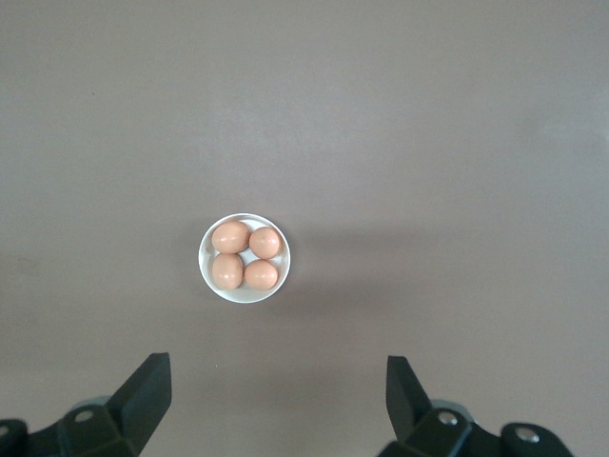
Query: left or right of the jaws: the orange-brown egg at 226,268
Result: left
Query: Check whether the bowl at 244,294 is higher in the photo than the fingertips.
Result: yes
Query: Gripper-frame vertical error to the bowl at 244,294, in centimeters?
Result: down 6.5 cm
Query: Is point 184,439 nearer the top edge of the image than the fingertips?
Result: no
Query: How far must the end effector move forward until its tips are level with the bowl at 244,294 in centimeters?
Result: roughly 32.6 cm
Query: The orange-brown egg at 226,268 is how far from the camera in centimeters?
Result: roughly 47.8 cm
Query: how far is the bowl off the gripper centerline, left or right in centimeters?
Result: left 7.0 cm
